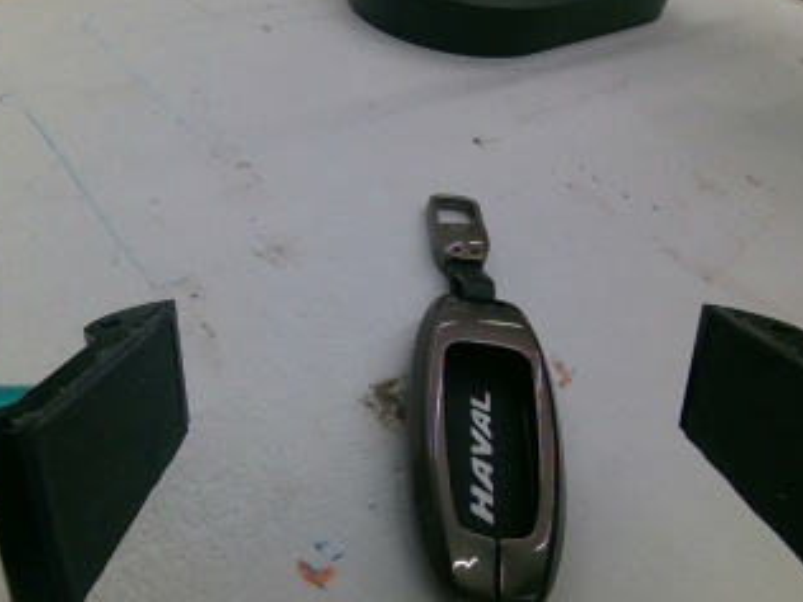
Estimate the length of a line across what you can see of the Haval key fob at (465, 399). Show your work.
Real size ≈ 4.0 cm
Edges: (411, 403), (550, 394)
Size in pixels = √((550 − 411)² + (403 − 394)²) = 139 px
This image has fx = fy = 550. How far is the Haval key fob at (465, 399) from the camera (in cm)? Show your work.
Distance from the camera = focal length × real size / size in pixels = 550 × 4.0 / 139 = 15.8 cm
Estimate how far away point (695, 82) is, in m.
0.370
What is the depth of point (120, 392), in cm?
7.3
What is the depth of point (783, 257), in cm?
24.5
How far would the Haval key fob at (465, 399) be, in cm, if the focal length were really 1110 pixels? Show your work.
Distance from the camera = focal length × real size / size in pixels = 1110 × 4.0 / 139 = 31.9 cm
